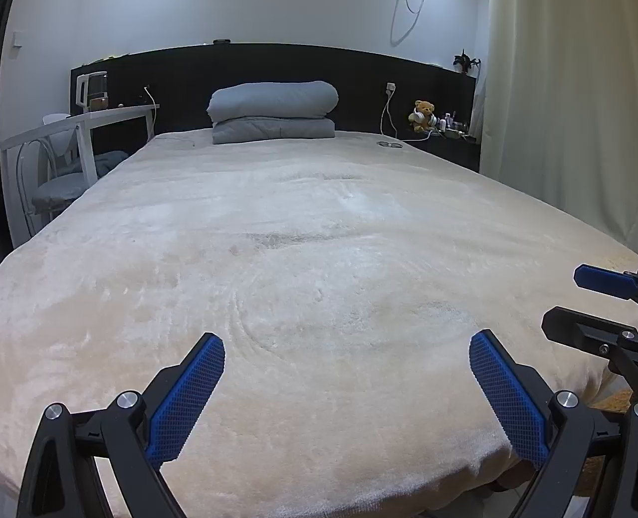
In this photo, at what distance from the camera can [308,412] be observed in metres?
0.231

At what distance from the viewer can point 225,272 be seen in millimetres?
387

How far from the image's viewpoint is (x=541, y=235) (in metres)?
0.571

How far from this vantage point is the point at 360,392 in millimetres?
250

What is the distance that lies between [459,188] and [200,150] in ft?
3.374

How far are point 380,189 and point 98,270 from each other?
60.5 cm

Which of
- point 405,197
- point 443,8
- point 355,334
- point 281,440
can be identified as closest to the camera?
point 281,440

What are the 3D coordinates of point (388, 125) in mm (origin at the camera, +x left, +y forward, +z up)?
(-486, 2022, 954)

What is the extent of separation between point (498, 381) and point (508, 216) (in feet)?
2.421

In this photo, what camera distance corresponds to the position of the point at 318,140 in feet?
4.809

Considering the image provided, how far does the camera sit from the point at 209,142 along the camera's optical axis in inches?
56.93

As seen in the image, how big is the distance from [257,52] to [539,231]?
6.075 feet

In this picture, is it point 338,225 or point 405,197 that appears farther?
point 405,197

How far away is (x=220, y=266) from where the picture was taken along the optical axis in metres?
0.394

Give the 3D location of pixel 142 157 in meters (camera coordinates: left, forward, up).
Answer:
(0.745, 1.084, 0.410)

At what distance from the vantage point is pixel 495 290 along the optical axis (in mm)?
378

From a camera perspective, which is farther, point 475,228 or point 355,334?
point 475,228

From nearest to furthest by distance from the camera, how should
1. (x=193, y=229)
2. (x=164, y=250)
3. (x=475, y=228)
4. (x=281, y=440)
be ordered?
1. (x=281, y=440)
2. (x=164, y=250)
3. (x=193, y=229)
4. (x=475, y=228)

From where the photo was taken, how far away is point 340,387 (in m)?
0.255

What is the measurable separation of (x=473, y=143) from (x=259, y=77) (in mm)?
1584

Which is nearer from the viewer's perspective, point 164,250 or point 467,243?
point 164,250

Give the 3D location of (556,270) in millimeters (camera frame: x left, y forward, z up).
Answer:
(-422, 432, -24)

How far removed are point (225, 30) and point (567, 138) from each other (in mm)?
2115
